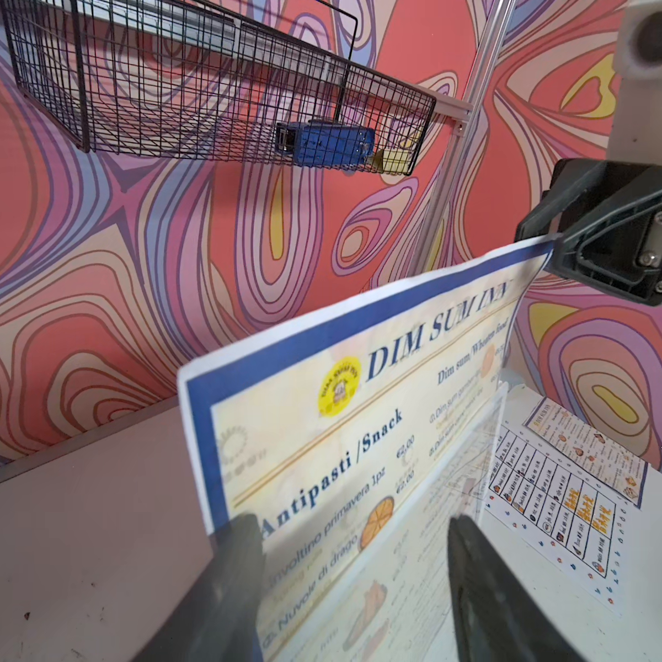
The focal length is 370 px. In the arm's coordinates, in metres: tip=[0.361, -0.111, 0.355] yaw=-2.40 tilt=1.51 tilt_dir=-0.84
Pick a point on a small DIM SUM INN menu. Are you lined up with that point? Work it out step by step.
Small DIM SUM INN menu: at (325, 410)
Spot straight below the gripper: (313, 643)
Error right in the picture ≈ -0.012 m (measured in the arm's xy plane; from this camera angle, the point appears right of the landing spot)
Error up in the picture ≈ 0.018 m
Picture right, in the arm's axes = (cos(yaw), sin(yaw)) = (cos(-2.40), sin(-2.40)) = (-0.737, -0.675)
Picture up, in the arm's axes = (-sin(yaw), cos(yaw)) = (0.675, -0.737)
Move = error right * picture right + error up * picture up = -0.012 * (-0.737, -0.675) + 0.018 * (0.675, -0.737) = (0.021, -0.005) m
Goal = tip + move = (0.361, -0.111) + (0.021, -0.005) = (0.382, -0.116) m
Distance to move = sqrt(0.021^2 + (-0.005)^2) = 0.022 m
Lined up (within 0.02 m)? 0.022 >= 0.02, so no
